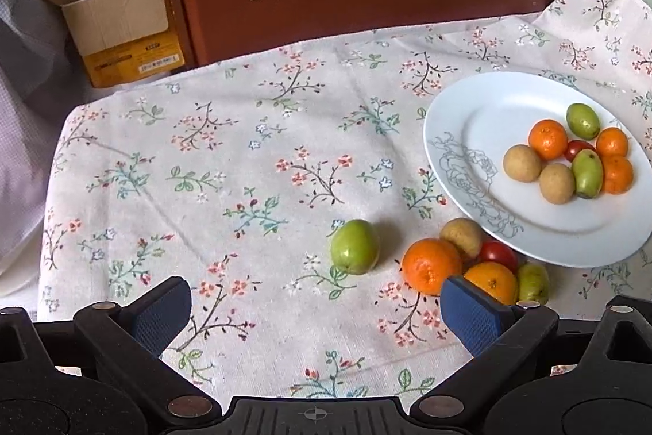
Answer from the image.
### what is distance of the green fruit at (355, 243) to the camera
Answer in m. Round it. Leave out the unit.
0.24

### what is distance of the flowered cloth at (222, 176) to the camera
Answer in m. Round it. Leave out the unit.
0.31

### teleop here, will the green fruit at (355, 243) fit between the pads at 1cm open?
No.

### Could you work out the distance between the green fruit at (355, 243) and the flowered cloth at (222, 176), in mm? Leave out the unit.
122

